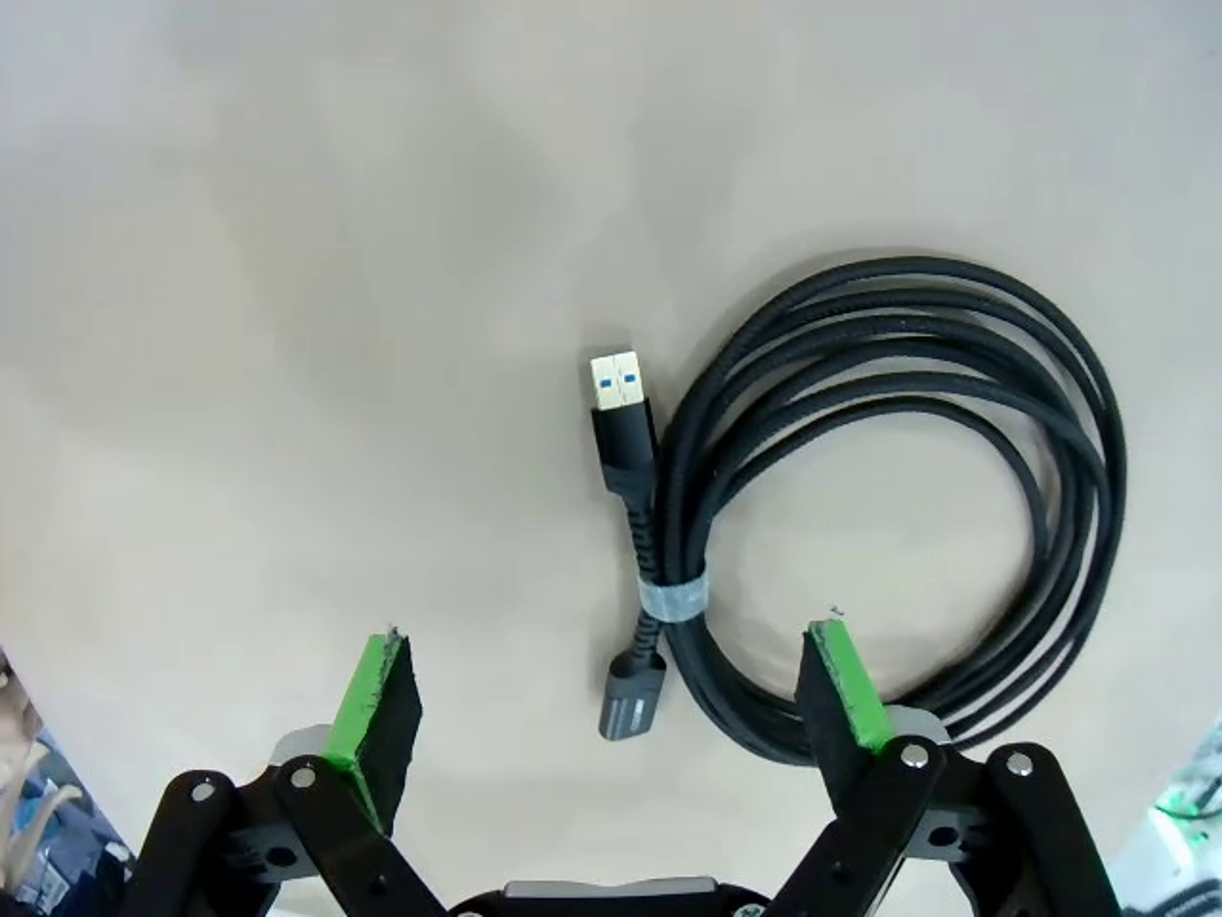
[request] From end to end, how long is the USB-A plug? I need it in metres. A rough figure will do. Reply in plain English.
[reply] The longest visible dimension of the USB-A plug is 0.04m.
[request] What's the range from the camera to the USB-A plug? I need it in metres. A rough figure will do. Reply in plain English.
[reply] The USB-A plug has a depth from the camera of 0.16m.
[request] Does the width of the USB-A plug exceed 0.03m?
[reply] no
